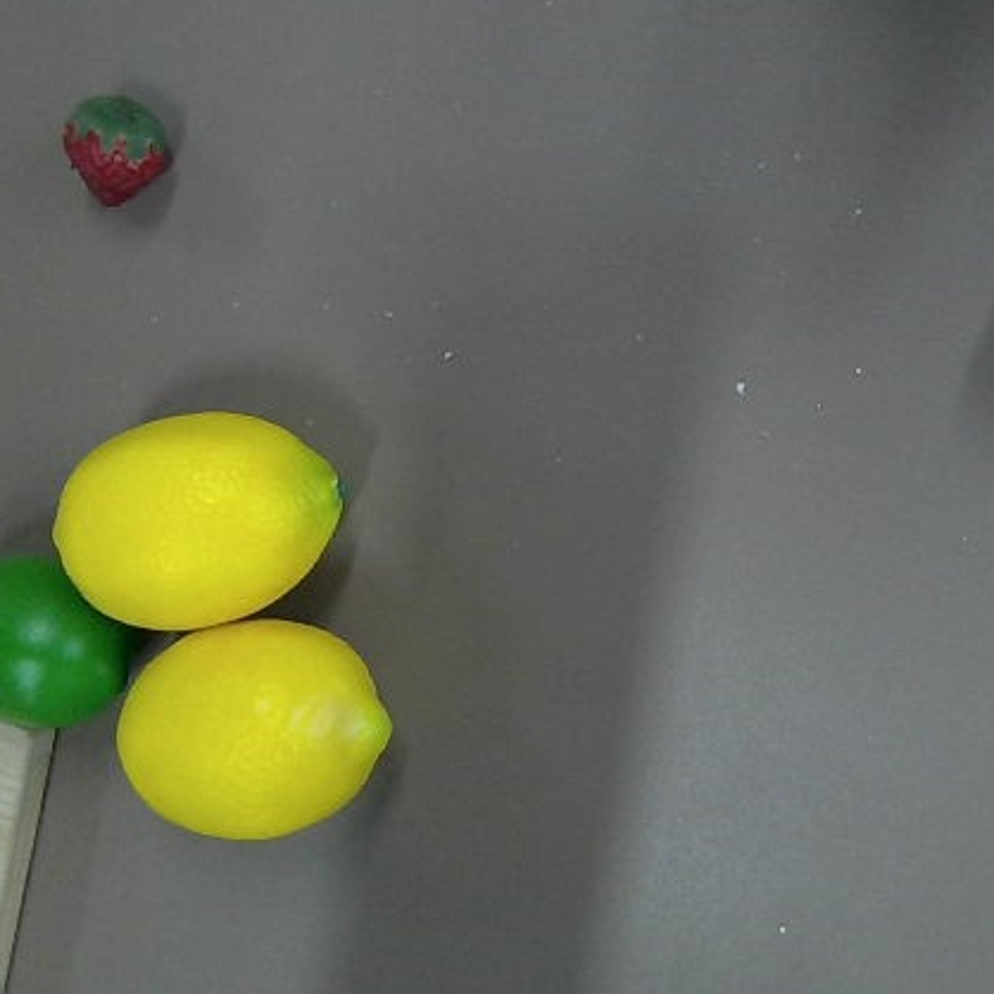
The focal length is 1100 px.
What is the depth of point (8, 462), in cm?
39.6
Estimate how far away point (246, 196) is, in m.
0.378
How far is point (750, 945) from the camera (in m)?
0.357
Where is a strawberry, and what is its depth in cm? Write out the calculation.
Pixel: (115, 139)
Edges: (78, 171), (152, 115)
Apparent size = √((152 − 78)² + (171 − 115)²) = 93 px
True size ≈ 3.0 cm
Distance = focal length × true size ÷ apparent size = 1100 × 3.0 ÷ 93 = 35.5 cm
